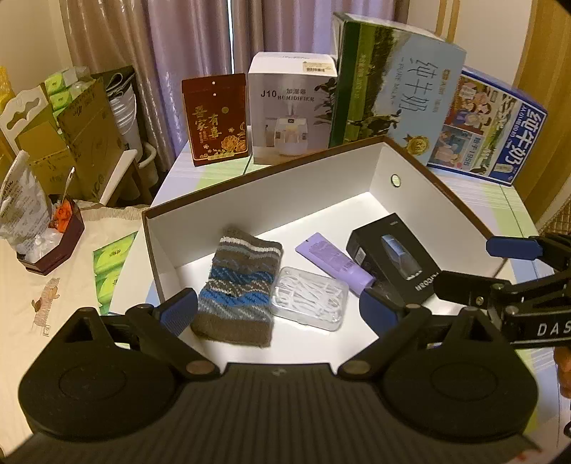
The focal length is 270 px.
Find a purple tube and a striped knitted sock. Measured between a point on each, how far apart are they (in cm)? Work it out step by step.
Purple tube: at (334, 262), depth: about 33.0 cm
Striped knitted sock: at (238, 286), depth: about 30.9 cm
Gap in the image plane: about 12.1 cm
Depth gap = 33.0 - 30.9 = 2.1 cm
Total distance = sqrt(gap in the image plane^2 + depth gap^2) = sqrt(12.1^2 + 2.1^2) = 12.3 cm
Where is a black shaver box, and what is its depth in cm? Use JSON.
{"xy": [392, 261], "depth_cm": 30.4}
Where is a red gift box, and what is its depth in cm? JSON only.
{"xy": [216, 119], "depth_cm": 41.7}
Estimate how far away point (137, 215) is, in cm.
75.5
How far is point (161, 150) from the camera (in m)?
1.458
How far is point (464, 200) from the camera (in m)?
0.436
